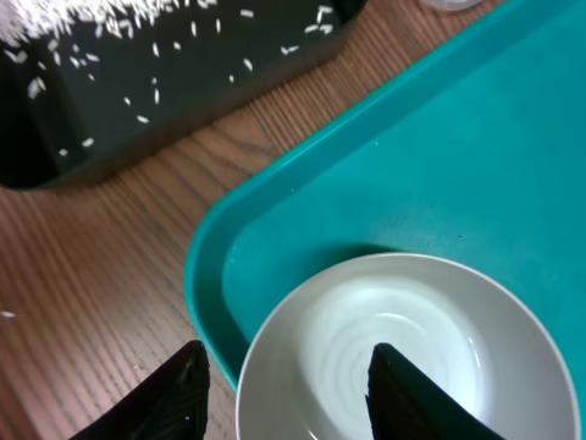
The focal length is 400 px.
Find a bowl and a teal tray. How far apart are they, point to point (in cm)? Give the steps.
Bowl: pixel (414, 301), depth ≈ 18.1 cm
Teal tray: pixel (498, 166), depth ≈ 19.0 cm
Gap in the image plane ≈ 7.6 cm
Depth gap = 19.0 - 18.1 = 0.9 cm
Total distance = √(gap in the image plane² + depth gap²) = √(7.6² + 0.9²) = 7.7 cm
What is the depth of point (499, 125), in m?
0.191
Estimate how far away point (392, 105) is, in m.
0.188
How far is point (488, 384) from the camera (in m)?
0.169
